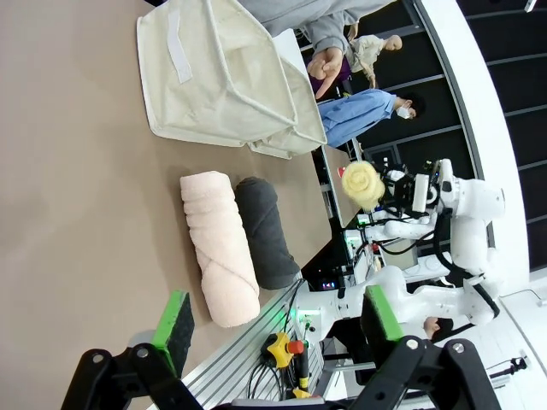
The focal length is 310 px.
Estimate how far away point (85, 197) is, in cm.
28.5
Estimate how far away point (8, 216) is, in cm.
19.8
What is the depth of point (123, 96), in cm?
36.1
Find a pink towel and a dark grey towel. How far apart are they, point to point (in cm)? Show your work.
Pink towel: at (217, 234), depth ≈ 40.1 cm
Dark grey towel: at (276, 268), depth ≈ 53.9 cm
Difference across the image ≈ 10.6 cm
Depth difference = 53.9 − 40.1 = 13.8 cm
Distance = √(difference across the image² + depth difference²) = √(10.6² + 13.8²) = 17.4 cm
